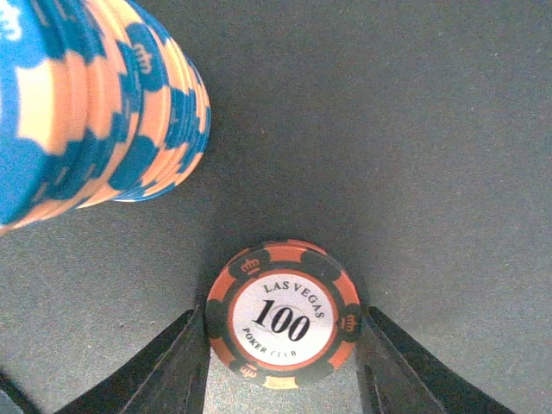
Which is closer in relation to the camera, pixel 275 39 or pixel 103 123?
pixel 103 123

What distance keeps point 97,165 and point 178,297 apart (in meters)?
0.06

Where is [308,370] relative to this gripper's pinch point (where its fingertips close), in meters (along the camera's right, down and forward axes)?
(0.006, 0.009, -0.009)

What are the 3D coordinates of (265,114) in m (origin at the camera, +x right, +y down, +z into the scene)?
(-0.002, -0.024, 0.086)

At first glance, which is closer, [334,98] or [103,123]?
[103,123]

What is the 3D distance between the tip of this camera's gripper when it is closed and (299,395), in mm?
24

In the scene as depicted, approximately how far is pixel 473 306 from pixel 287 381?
56 mm

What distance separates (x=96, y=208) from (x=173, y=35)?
1.93 inches

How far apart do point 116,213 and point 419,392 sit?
8.0 cm

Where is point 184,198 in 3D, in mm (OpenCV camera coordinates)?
(-23, -2, 90)

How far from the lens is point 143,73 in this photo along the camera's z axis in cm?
5.4

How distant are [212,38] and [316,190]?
0.151 feet

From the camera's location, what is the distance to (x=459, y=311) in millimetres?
95

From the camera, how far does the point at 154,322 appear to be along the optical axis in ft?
0.32

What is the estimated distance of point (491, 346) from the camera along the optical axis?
0.318 ft

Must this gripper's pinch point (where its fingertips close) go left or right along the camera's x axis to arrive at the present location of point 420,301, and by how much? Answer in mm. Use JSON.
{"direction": "right", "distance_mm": 39}

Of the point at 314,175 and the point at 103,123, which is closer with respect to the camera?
the point at 103,123

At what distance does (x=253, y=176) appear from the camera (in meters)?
0.09

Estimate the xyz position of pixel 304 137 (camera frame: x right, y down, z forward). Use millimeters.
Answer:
(8, -18, 87)

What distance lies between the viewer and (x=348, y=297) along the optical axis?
85mm

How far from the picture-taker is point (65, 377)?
0.327ft

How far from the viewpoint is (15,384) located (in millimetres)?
100

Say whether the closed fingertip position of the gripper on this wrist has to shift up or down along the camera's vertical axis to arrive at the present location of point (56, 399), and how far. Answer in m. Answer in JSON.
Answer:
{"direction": "down", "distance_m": 0.025}

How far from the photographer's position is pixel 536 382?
99 millimetres

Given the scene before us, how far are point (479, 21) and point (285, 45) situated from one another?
0.05 m
